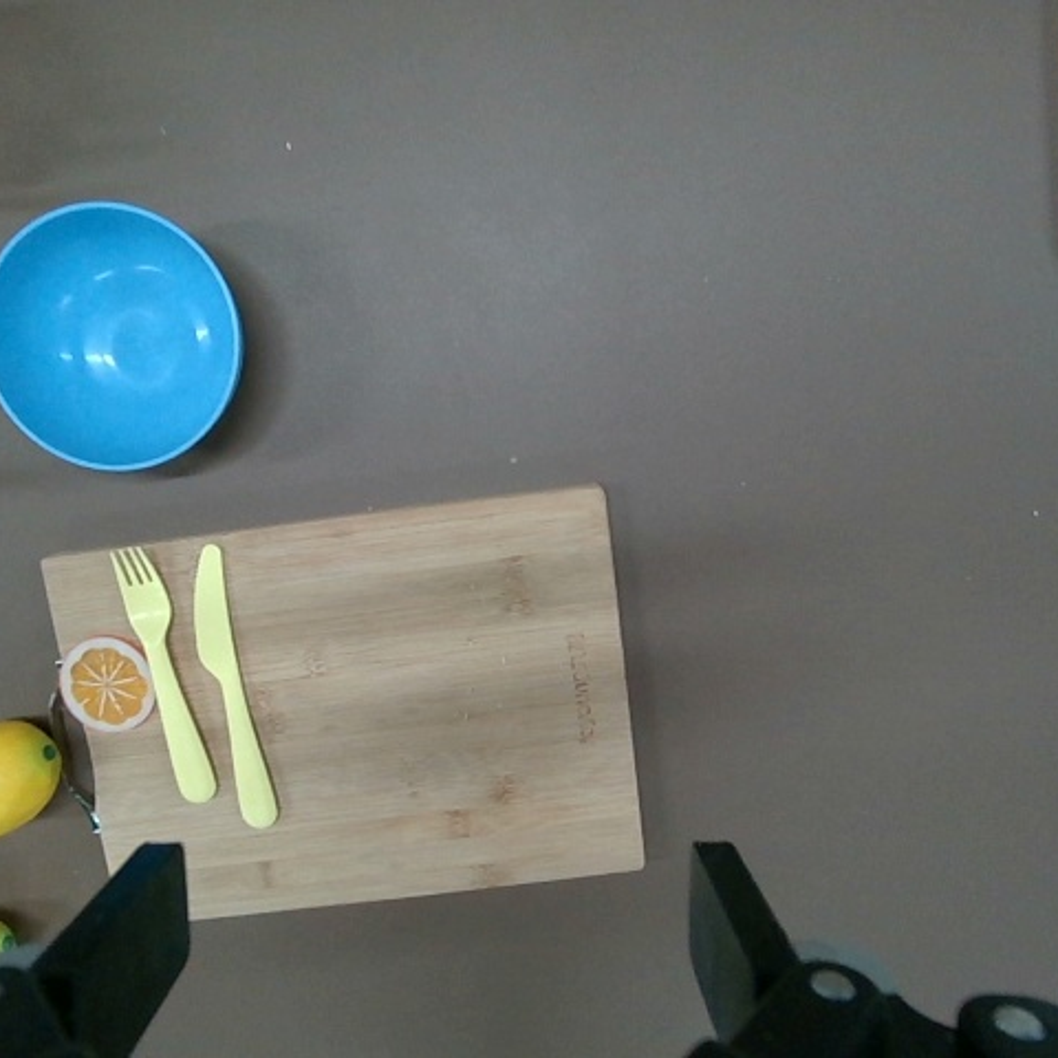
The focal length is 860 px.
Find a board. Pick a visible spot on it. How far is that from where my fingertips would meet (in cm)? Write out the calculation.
Where the fingertips would meet: pixel (440, 861), depth ≈ 16.4 cm
Board: pixel (402, 708), depth ≈ 50.8 cm
Forward = object depth − fingertip depth = 50.8 − 16.4 = 34.4 cm
Right of the fingertips ≈ -4.4 cm
Down from the fingertips ≈ 3.9 cm
Total distance = √(forward² + right² + down²) = √(34.4² + (-4.4)² + 3.9²) = 34.9 cm
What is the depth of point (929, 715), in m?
0.518
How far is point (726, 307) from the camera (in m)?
0.482
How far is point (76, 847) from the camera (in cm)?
53.8
